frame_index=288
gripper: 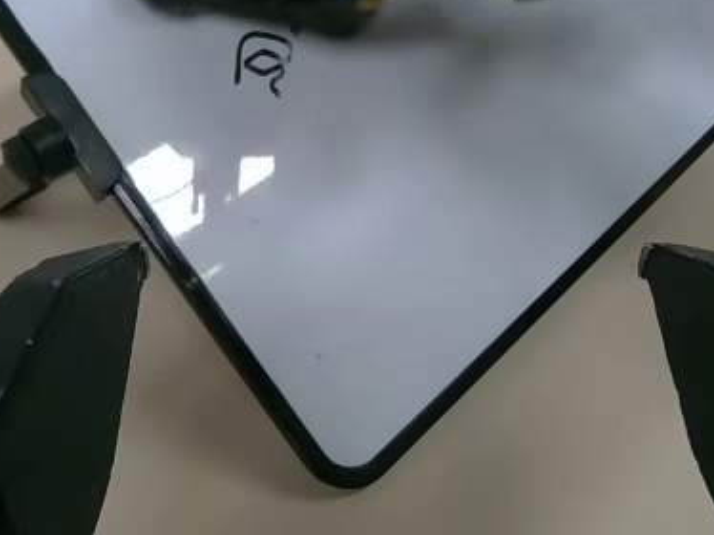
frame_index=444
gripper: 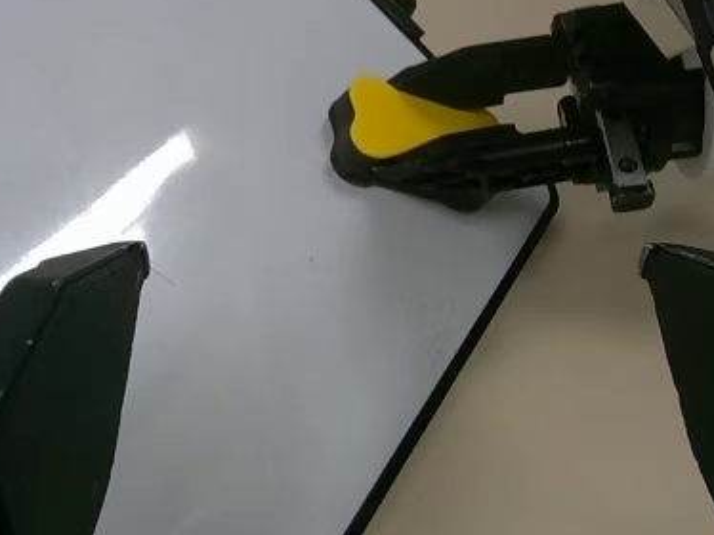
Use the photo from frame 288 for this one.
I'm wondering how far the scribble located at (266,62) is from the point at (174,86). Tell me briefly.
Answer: roughly 0.027 m
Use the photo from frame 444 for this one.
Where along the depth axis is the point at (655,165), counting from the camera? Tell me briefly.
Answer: It's about 0.241 m away.
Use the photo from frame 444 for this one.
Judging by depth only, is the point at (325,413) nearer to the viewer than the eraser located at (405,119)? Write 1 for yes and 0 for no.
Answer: 1
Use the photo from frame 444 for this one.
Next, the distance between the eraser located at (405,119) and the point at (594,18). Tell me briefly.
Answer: Looks like 0.070 m.
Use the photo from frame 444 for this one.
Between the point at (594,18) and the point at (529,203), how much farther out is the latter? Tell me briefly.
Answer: Close to 0.058 m.
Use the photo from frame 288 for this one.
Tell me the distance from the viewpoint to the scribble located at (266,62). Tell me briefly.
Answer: I'd estimate 0.206 m.
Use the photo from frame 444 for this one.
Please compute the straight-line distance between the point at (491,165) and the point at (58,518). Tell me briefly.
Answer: It comes to 0.197 m.
